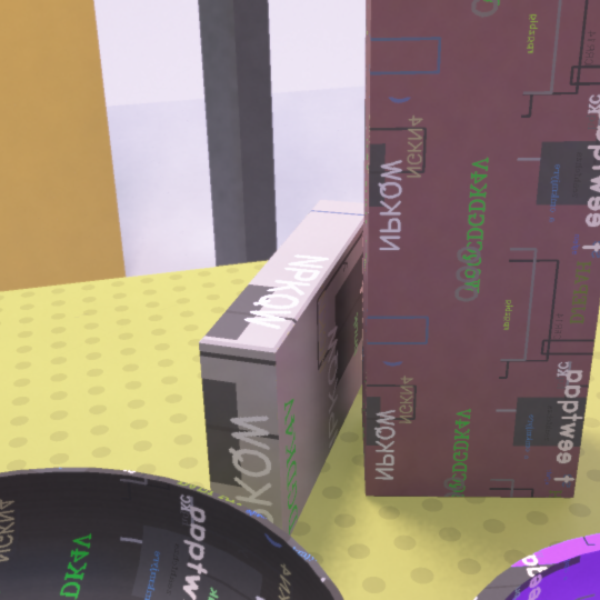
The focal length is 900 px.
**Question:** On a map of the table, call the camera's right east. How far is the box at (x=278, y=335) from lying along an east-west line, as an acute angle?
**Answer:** 73 deg.

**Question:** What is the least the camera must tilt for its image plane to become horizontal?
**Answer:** 64 deg.

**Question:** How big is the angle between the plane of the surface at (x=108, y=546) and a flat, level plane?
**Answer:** 70 deg.

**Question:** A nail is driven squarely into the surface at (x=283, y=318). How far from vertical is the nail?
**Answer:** 0 deg.

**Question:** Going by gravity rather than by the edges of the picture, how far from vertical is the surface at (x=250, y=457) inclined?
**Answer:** 0 deg.

